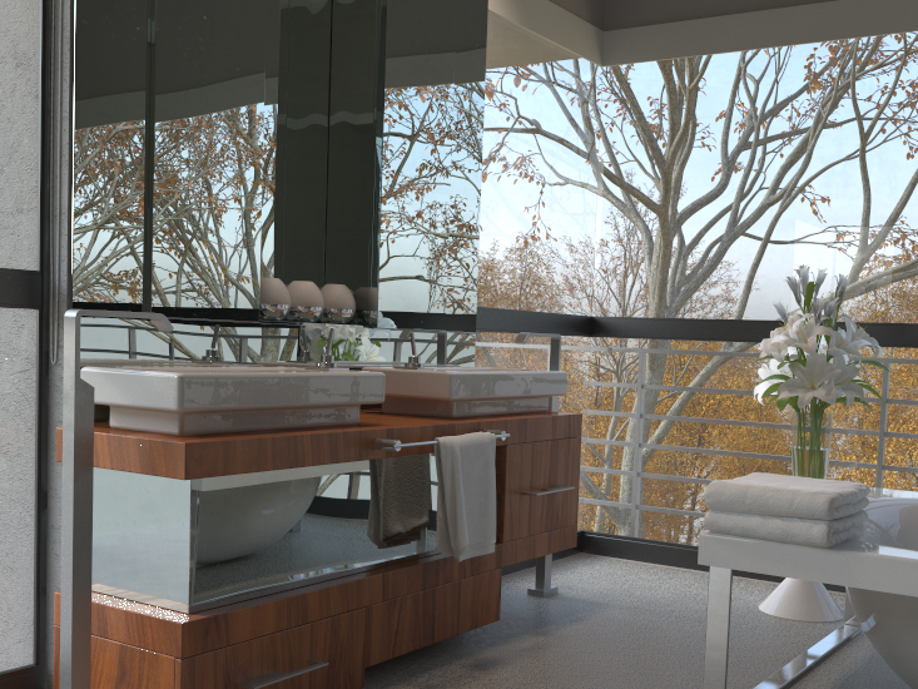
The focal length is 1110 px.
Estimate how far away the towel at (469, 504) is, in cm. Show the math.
Opposite edges: (465, 434), (465, 559)
Physical span ≈ 36.4 cm
Apparent span = 559 − 434 = 125 px
Distance from the camera = focal length × physical span ÷ apparent span = 1110 × 36.4 ÷ 125 = 323.2 cm
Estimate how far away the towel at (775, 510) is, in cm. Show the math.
Opposite edges: (704, 501), (866, 517)
Physical span ≈ 40.2 cm
Apparent span = √((866 − 704)² + (517 − 501)²) = 163 px
Distance from the camera = focal length × physical span ÷ apparent span = 1110 × 40.2 ÷ 163 = 273.8 cm
